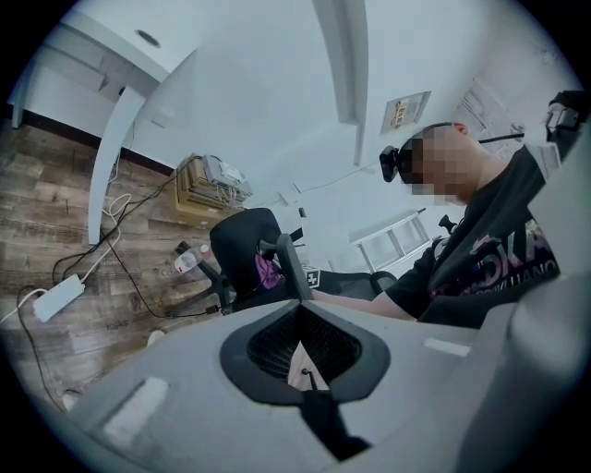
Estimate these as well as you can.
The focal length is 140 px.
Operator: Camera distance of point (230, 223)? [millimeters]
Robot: 473 mm.
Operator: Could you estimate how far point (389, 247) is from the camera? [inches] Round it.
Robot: 55 in.
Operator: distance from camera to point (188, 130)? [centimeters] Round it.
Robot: 58 cm.
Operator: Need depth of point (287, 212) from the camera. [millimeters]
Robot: 1739 mm.
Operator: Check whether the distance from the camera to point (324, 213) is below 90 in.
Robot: Yes.
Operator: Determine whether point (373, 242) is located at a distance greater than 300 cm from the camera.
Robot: No.
